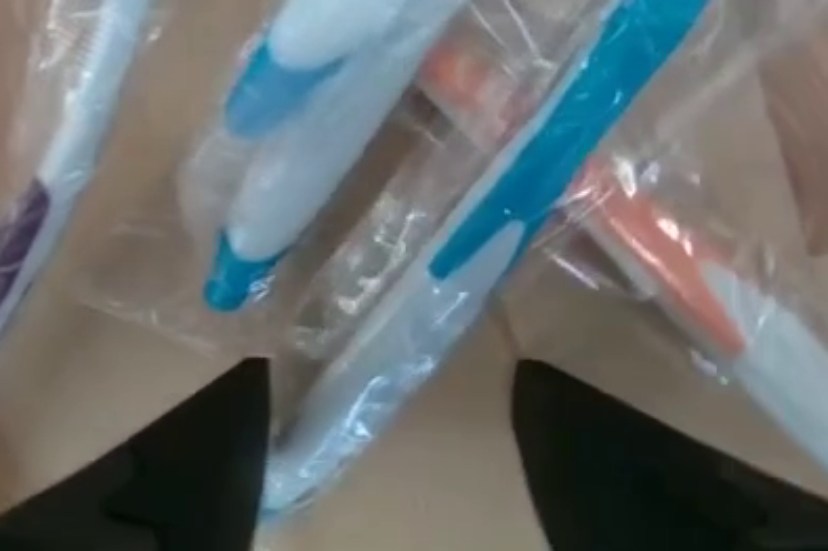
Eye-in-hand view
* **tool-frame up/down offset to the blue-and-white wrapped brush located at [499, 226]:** up 31 mm
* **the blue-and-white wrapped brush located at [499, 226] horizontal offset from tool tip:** right 11 mm
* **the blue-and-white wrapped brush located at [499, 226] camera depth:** 85 mm
